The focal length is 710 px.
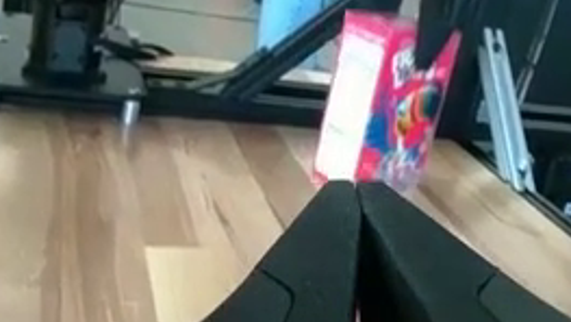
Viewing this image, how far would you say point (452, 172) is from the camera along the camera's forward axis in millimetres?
598

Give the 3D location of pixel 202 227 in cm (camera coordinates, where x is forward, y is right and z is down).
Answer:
(43.1, -5.0, 3.9)

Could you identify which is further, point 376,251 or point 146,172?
point 146,172

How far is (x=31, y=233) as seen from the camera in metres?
0.39

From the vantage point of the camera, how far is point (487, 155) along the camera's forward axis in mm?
646

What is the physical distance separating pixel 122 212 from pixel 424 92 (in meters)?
0.22

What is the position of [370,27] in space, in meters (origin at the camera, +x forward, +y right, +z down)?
(0.452, 0.055, -0.088)

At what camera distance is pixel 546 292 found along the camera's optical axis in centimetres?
43.9

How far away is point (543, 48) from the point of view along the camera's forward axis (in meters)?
3.18

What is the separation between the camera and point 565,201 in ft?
2.40

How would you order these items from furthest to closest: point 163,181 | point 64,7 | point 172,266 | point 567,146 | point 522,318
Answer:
point 567,146, point 64,7, point 163,181, point 172,266, point 522,318

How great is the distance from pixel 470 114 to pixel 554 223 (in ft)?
0.51

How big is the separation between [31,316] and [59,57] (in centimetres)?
28.5

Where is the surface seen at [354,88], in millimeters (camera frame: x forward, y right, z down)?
(464, 46, -49)

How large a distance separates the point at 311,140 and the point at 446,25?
19.2cm

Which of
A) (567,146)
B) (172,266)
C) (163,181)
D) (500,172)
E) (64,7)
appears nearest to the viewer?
(172,266)

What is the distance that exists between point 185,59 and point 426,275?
0.67m

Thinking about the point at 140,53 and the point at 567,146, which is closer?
the point at 140,53

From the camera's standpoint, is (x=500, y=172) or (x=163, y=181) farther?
(x=500, y=172)

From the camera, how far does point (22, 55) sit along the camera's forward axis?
0.58 meters

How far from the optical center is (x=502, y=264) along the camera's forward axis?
46.5 cm

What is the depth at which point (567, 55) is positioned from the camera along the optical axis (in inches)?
118.83

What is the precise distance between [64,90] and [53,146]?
0.232 ft
